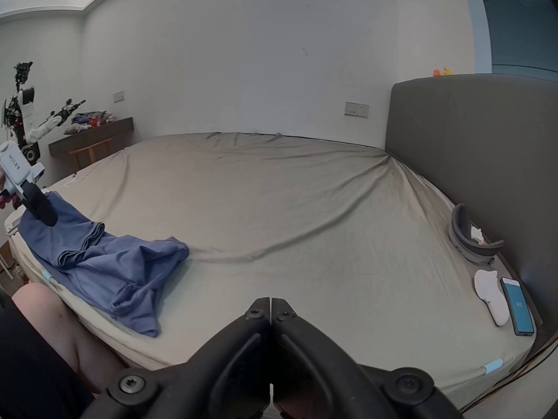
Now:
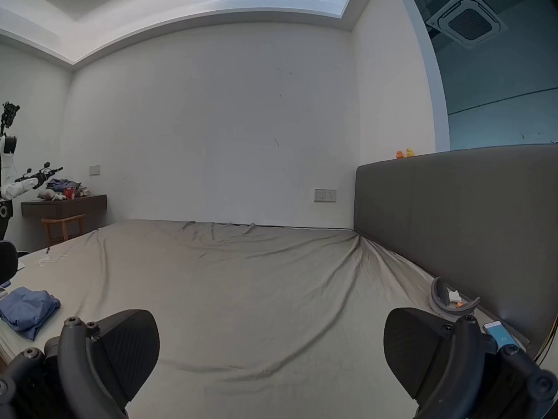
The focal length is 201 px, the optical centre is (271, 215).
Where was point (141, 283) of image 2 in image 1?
[154, 183]
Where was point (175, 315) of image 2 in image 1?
[178, 204]
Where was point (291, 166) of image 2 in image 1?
[321, 76]
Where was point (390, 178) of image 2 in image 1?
[425, 96]
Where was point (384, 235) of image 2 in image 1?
[413, 157]
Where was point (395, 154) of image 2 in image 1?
[432, 72]
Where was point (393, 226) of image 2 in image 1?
[423, 147]
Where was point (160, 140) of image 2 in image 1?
[182, 57]
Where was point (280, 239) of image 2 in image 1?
[303, 147]
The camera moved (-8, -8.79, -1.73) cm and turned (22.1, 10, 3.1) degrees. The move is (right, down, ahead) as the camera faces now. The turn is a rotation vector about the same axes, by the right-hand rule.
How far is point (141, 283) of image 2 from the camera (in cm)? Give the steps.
Match in image 1: (154, 183)
Lens distortion: too large to triangulate
Depth by eye ≈ 56.3 cm
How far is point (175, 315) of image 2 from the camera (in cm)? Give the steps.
Match in image 1: (178, 204)
Lens distortion: too large to triangulate
Depth by eye ≈ 44.1 cm
